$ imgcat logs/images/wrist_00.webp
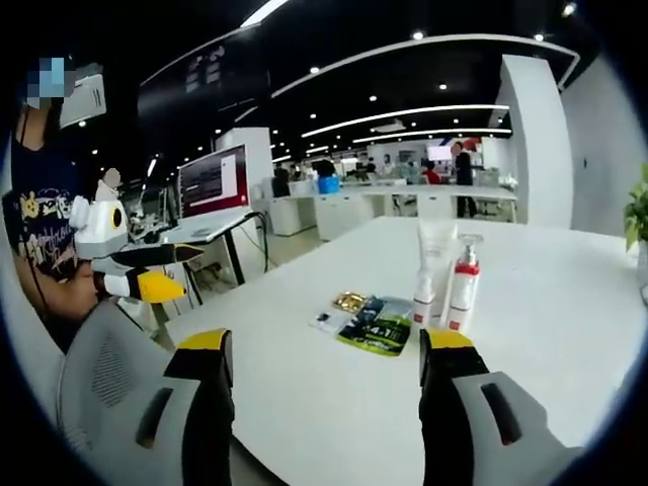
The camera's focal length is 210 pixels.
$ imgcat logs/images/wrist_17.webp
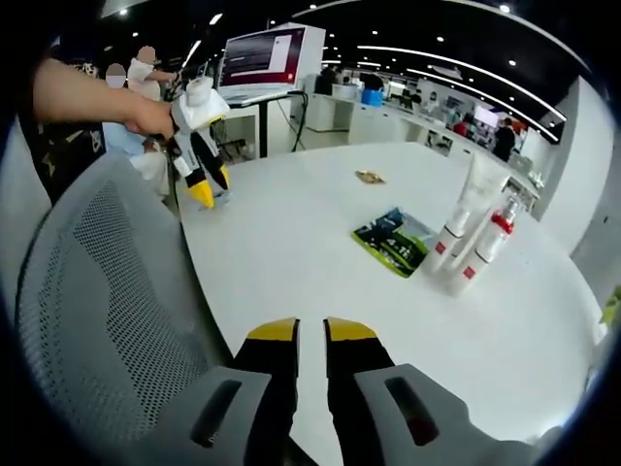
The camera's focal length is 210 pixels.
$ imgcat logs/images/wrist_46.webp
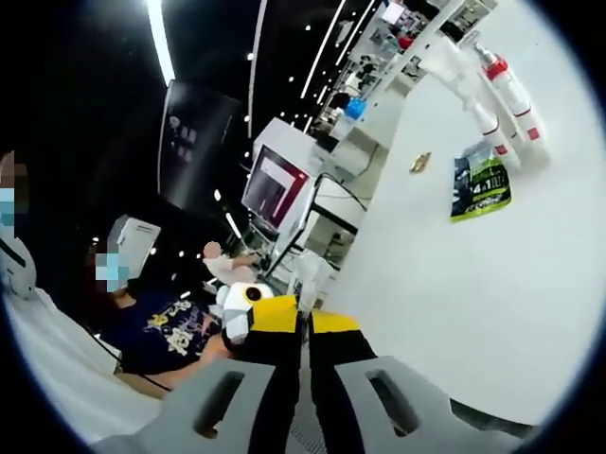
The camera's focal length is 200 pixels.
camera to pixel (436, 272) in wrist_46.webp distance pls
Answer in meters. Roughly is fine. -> 0.24 metres
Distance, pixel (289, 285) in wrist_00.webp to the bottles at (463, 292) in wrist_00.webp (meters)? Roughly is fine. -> 0.43 metres
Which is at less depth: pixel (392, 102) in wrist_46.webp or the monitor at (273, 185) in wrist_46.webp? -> the monitor at (273, 185) in wrist_46.webp
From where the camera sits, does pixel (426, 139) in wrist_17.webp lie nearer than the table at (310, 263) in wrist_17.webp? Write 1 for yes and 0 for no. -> 0
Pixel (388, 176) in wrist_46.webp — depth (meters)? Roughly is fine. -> 0.60 metres
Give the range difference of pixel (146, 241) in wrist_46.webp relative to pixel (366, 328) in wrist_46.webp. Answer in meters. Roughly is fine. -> 1.86 metres
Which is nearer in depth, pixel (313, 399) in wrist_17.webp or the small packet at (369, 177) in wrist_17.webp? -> pixel (313, 399) in wrist_17.webp
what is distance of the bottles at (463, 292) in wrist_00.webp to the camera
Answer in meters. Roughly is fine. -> 0.24 metres
